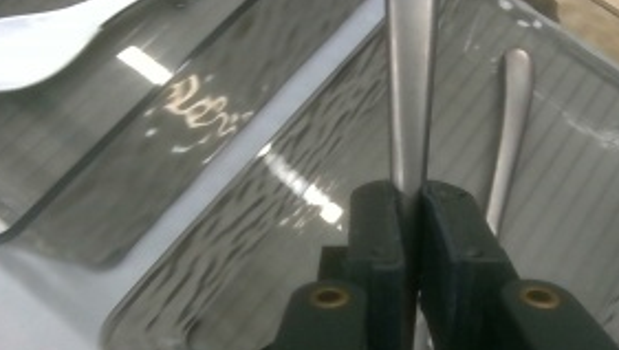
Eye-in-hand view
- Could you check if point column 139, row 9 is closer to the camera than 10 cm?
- nope
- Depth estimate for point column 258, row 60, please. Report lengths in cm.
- 21.5 cm
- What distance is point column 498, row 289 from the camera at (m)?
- 0.068 m
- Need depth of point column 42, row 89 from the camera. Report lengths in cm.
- 25.8 cm
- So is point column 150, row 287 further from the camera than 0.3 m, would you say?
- nope
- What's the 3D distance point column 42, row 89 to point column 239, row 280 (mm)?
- 141 mm
